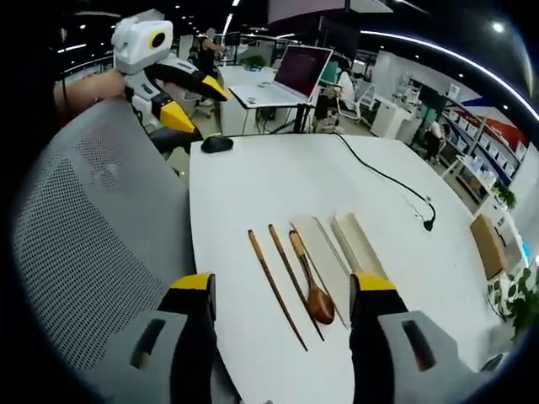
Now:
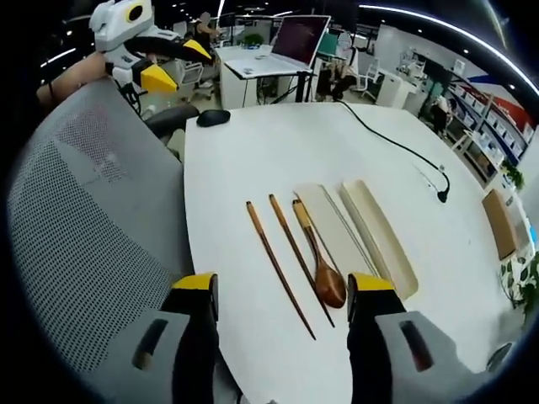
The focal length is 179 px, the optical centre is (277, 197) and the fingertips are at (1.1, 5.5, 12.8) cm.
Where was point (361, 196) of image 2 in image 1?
[351, 228]
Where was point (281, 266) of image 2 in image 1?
[278, 288]
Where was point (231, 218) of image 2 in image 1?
[234, 244]
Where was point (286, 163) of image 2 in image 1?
[284, 195]
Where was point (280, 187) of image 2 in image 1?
[278, 217]
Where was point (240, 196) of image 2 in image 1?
[242, 224]
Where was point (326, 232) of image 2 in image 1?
[318, 260]
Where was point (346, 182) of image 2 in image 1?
[338, 215]
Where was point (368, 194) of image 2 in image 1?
[357, 227]
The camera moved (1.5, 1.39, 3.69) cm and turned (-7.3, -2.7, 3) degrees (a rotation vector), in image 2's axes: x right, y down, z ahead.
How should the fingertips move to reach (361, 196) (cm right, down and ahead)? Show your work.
In image 1: (351, 228)
Lens distortion: small
With the camera's turn undone = (351, 228) rotated by (7.3, 2.7, -3) degrees = (361, 201)
Disparity in y = 201 - 196 = 5 px, too small to triangulate
Depth by eye ~ 30.7 cm
Right of the camera ~ 15.6 cm
Down from the camera ~ -0.1 cm
Offset = (right, down, depth) - fingertips = (15.6, -0.1, 30.7) - (1.1, 5.5, 12.8) = (14.5, -5.6, 17.9) cm
If I closed now, would that point be between the fingertips? no
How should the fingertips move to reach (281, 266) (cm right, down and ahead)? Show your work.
In image 1: (278, 288)
Lens distortion: small
With the camera's turn undone = (278, 288) rotated by (7.3, 2.7, -3) degrees = (290, 261)
Disparity in x = 290 - 281 = 9 px, too small to triangulate
Depth by eye ~ 23.3 cm
Right of the camera ~ 0.5 cm
Down from the camera ~ 9.6 cm
Offset = (right, down, depth) - fingertips = (0.5, 9.6, 23.3) - (1.1, 5.5, 12.8) = (-0.6, 4.1, 10.5) cm
If I closed now, would that point be between the fingertips? no
